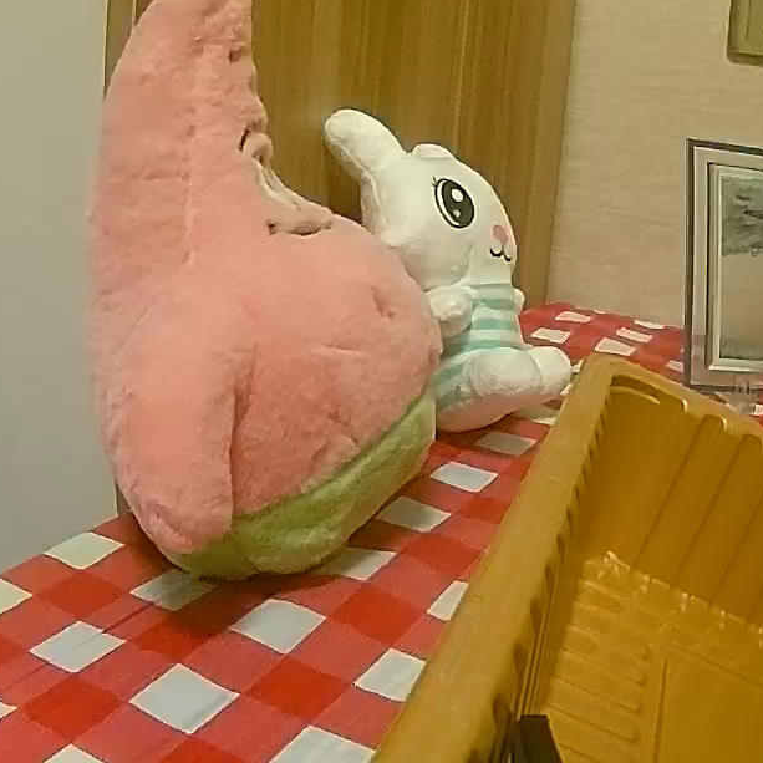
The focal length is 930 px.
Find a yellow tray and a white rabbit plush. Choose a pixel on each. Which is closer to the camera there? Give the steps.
Yellow tray: pixel (711, 608), depth ≈ 33.9 cm
White rabbit plush: pixel (427, 203), depth ≈ 46.6 cm
Compare the depths: 33.9 < 46.6
Answer: yellow tray
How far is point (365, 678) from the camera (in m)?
0.319
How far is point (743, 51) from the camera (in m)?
0.685
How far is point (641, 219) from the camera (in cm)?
78.2
